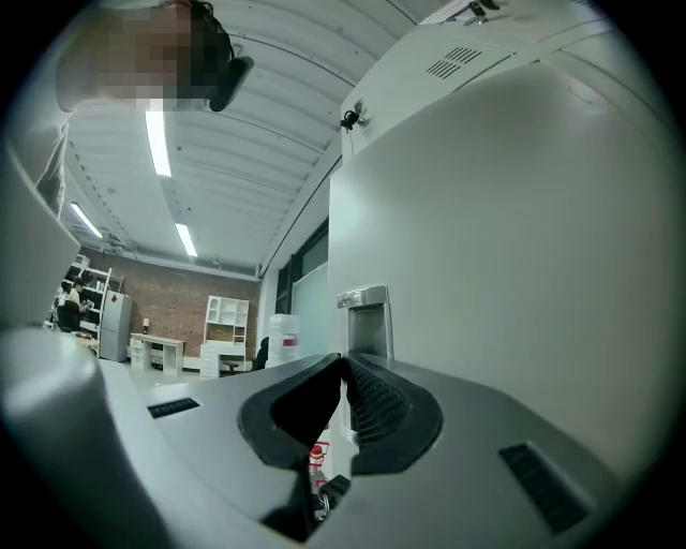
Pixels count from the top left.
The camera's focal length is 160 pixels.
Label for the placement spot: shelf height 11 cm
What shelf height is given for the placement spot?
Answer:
11 cm
From the camera, how far is pixel x=219, y=178 (cm)? Just the number.
Answer:
155.6
Give the depth of the shiny recessed latch plate located at x=364, y=317 relative to the camera. I need it in cm. Just the number.
Answer:
11.9
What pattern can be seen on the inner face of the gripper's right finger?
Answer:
It has a textured grid of small raised bumps or dimples.
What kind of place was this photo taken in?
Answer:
It was taken indoors in a large room with a white ceiling and a brick wall at the far end.
What's the camera depth reading for pixel x=354, y=313 (cm)? Just the number.
Answer:
12.4
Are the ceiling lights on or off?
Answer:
They are on.
